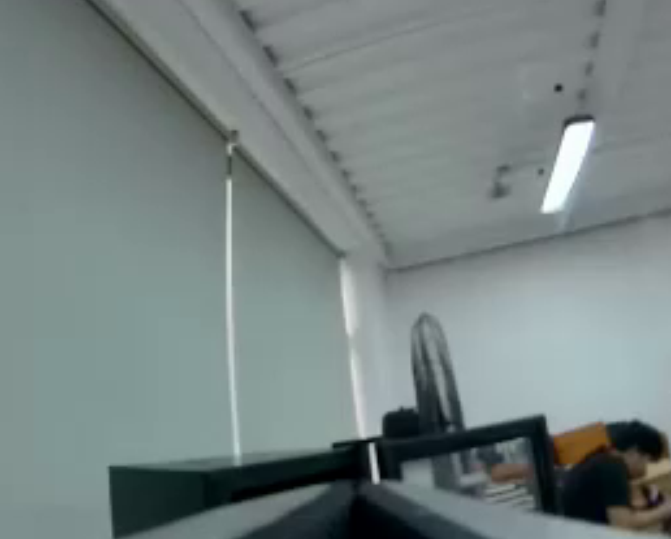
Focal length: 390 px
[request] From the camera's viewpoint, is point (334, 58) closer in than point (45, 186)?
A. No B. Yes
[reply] A
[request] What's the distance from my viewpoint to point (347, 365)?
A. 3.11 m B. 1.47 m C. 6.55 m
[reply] A
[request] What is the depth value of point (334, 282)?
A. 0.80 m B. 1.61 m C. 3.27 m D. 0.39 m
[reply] C
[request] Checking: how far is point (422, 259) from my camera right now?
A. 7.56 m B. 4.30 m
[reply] B
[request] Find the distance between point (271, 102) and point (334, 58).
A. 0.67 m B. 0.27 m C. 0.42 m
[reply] C
